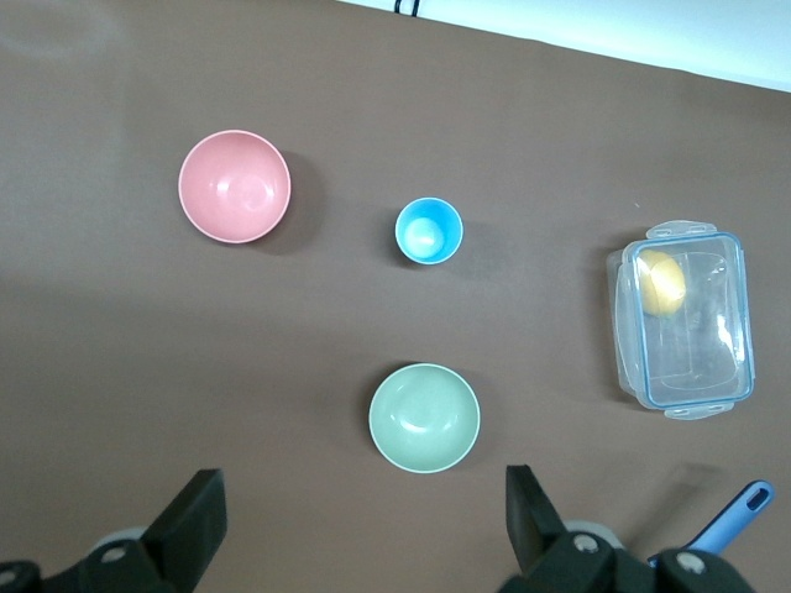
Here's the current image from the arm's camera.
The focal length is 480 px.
[INFO] the green bowl at (424, 416) breadth: 5.5 inches
[INFO] true width of the blue bowl at (429, 227): 3.2 inches
